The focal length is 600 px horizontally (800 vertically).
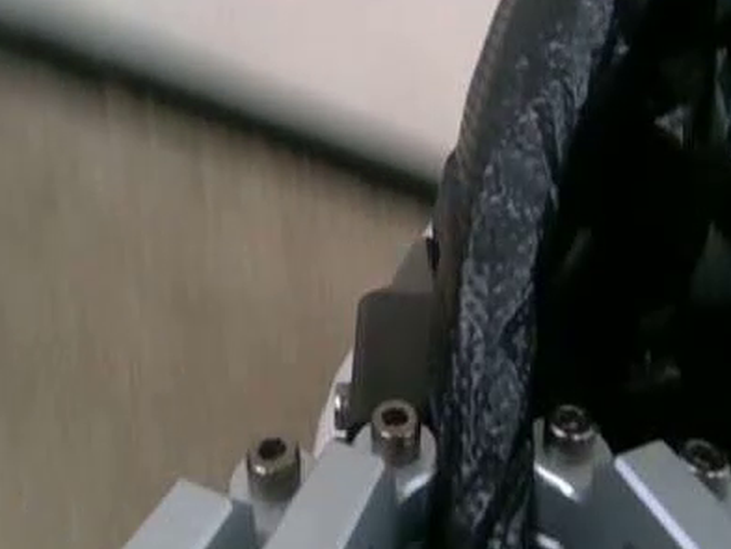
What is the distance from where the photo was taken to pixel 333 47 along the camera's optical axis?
0.488 m

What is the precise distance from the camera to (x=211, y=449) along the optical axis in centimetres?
39.9

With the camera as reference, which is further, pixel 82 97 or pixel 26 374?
pixel 82 97

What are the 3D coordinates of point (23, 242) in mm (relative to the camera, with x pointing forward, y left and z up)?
(417, 232, 16)

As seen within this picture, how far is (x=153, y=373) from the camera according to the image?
1.346ft

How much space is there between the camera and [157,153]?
489 millimetres

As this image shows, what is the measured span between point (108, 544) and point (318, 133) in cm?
30.2

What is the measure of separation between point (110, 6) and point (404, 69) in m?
0.232

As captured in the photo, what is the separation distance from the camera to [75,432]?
375 millimetres

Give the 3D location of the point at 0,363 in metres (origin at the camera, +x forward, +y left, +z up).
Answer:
(0.377, 0.223, -0.041)

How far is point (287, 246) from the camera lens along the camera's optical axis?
1.630ft

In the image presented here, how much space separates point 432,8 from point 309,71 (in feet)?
0.357

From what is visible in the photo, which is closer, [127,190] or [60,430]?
[60,430]

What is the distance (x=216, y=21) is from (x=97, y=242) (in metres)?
0.156

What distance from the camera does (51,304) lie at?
405 millimetres

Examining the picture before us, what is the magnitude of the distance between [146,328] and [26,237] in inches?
3.64

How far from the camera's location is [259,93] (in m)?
0.516

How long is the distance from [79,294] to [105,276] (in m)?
0.020

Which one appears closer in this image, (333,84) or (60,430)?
(60,430)

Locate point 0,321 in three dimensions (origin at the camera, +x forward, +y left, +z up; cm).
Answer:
(38.8, 23.0, -2.2)

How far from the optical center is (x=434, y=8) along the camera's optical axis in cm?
46.5
